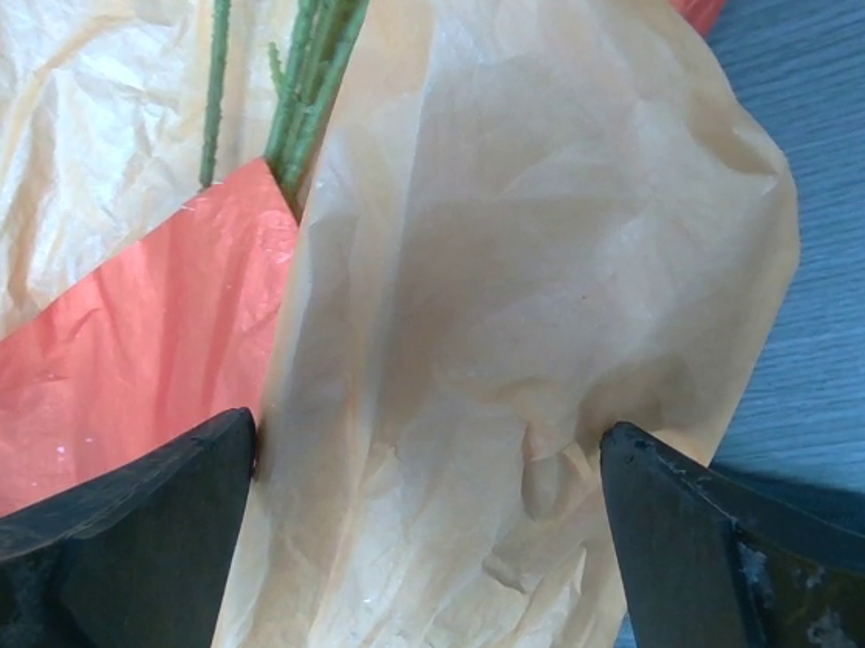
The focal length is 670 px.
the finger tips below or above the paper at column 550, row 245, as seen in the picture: Below.
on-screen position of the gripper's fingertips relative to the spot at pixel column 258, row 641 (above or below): Above.
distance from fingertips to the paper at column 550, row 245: 5.0 centimeters.
